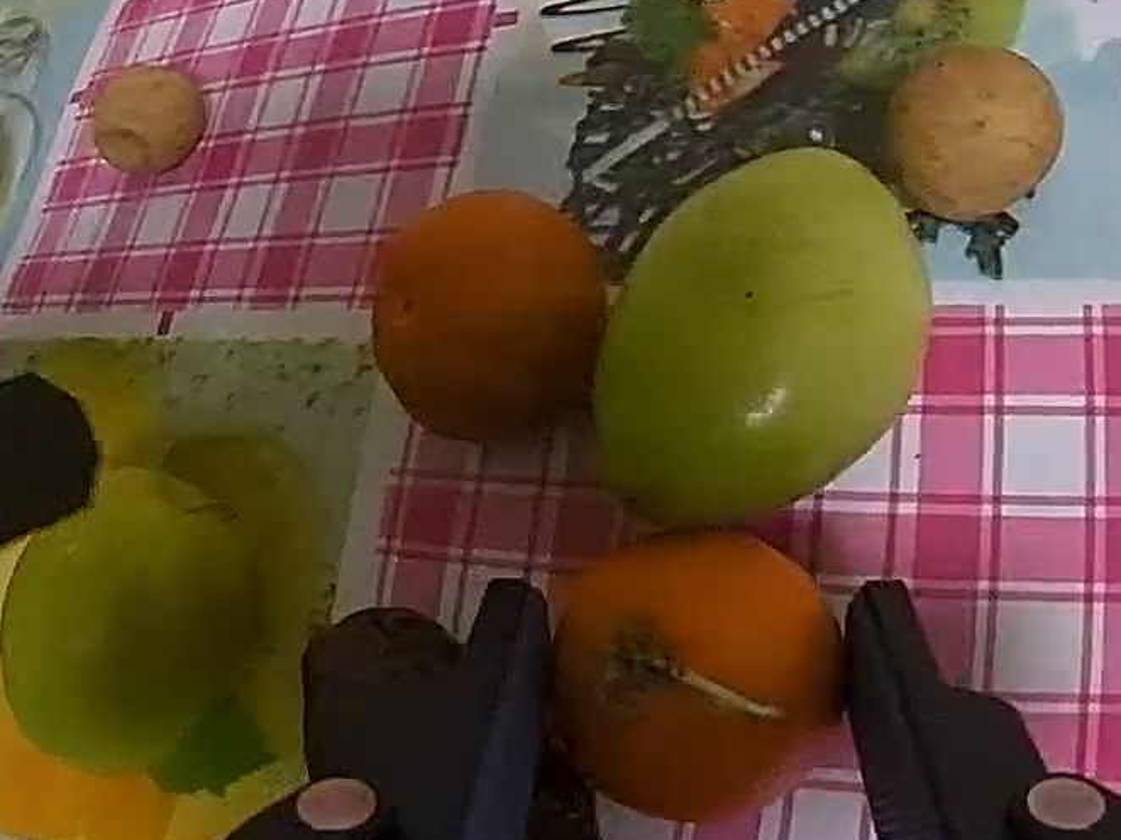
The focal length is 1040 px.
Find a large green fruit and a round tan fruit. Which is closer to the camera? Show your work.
Large green fruit: pixel (764, 351), depth ~ 11.5 cm
Round tan fruit: pixel (974, 131), depth ~ 13.5 cm
Depths: 11.5 < 13.5
Closer: large green fruit
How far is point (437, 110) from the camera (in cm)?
19.0
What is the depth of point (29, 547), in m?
0.133
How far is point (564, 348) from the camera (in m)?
0.139
